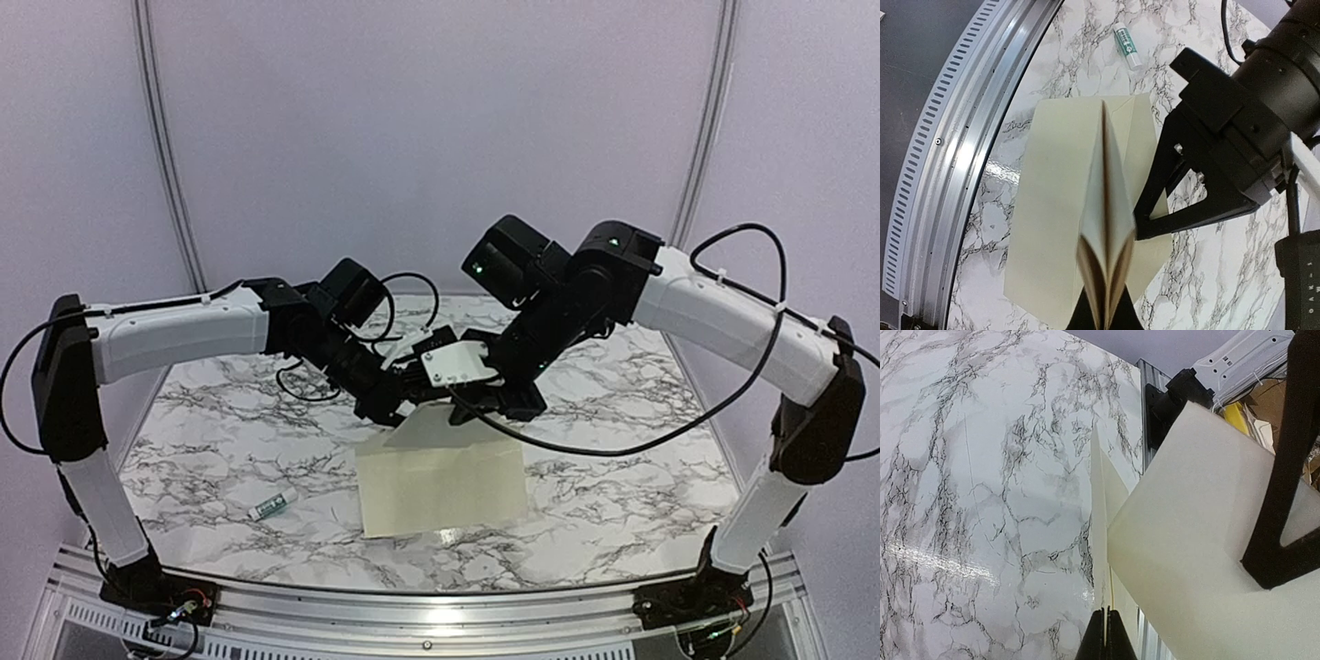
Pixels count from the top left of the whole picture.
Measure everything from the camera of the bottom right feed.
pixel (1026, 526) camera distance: 26.0 cm
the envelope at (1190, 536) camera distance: 9.1 cm
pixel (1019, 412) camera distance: 30.7 cm
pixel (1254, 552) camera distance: 6.7 cm
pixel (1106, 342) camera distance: 50.8 cm
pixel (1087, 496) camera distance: 31.6 cm
